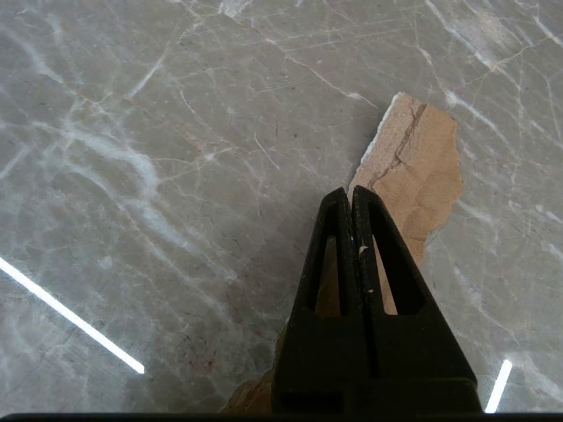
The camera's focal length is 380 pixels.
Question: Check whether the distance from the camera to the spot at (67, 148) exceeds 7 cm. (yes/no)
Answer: Yes

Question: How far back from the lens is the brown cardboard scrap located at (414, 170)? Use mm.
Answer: It's roughly 129 mm from the lens.

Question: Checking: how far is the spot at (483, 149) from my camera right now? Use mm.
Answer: Maybe 141 mm.

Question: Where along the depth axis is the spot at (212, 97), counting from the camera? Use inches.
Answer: Approximately 4.9 in.

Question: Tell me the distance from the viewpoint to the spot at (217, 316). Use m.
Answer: That's 0.105 m.

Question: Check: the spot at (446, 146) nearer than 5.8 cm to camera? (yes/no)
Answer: No

